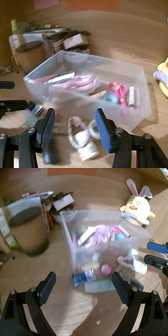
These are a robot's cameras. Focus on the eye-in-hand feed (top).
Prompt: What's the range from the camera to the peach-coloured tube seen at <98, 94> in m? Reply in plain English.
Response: I'd estimate 0.245 meters.

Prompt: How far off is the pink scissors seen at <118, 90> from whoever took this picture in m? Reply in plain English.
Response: I'd say 0.264 meters.

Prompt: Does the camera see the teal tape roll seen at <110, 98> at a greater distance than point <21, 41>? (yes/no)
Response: no

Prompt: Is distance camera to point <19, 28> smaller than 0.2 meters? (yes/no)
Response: no

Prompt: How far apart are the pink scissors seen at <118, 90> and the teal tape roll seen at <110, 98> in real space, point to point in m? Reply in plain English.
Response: Around 0.049 meters, point to point.

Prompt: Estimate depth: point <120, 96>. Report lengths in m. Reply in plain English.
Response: About 0.247 meters from the camera.

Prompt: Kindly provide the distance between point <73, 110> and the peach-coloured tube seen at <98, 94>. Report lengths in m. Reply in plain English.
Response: About 0.076 meters apart.

